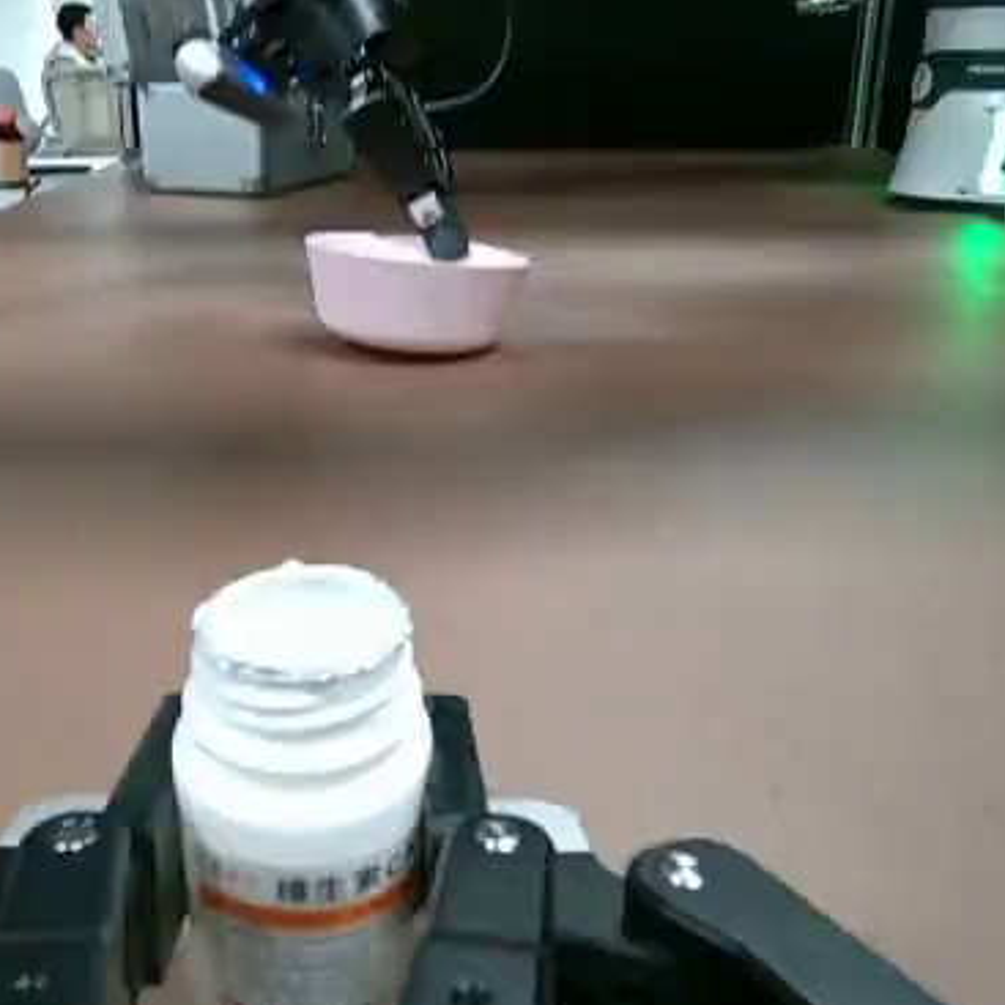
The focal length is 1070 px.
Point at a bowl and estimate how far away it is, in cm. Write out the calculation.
Position in the image: (420, 291)
Edges: (314, 284), (510, 304)
Span in the image = √((510 - 314)² + (304 - 284)²) = 197 px
Physical span ≈ 10.1 cm
Depth = focal length · physical span / span in the image = 1070 · 10.1 / 197 = 54.9 cm
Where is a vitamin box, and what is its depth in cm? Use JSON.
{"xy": [305, 800], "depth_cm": 12.3}
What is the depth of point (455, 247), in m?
0.573
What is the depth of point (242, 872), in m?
0.124
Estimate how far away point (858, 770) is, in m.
0.236
